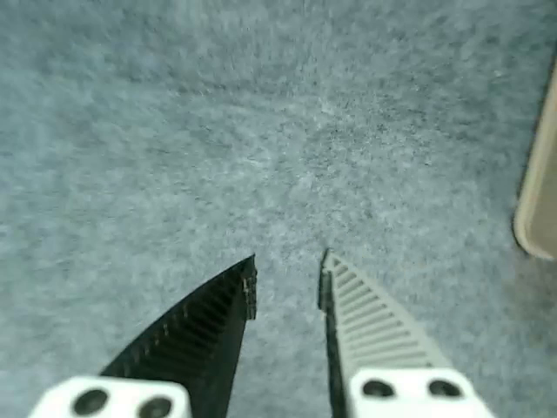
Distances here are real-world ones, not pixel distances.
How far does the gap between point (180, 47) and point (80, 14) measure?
4.2 cm

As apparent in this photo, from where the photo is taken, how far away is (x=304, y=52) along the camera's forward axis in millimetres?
158

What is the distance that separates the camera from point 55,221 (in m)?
0.19

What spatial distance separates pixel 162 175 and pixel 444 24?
132 millimetres

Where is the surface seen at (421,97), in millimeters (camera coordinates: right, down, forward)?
(58, -45, 160)

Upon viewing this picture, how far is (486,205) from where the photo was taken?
173mm

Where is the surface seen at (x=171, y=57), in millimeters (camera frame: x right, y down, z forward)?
(-44, -63, 162)

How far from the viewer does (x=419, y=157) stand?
16.8 cm

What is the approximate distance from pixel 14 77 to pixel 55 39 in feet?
0.09

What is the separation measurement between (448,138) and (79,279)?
18.7cm

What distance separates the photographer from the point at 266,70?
0.528 feet

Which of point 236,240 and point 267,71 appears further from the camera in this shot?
point 236,240

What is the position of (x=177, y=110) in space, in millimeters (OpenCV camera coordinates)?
(-43, -43, 169)

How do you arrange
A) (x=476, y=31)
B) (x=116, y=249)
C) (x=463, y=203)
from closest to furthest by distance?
(x=476, y=31)
(x=463, y=203)
(x=116, y=249)

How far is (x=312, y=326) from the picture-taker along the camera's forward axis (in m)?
0.20

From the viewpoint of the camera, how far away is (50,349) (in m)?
0.21

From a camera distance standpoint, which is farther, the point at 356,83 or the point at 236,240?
the point at 236,240

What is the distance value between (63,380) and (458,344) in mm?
213

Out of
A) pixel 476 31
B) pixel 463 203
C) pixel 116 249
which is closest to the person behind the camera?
pixel 476 31

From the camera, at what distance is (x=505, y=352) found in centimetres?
19.5

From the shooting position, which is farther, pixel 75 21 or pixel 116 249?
pixel 116 249

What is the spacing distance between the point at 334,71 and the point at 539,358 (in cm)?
17.1

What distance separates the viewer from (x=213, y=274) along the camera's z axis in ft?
0.64
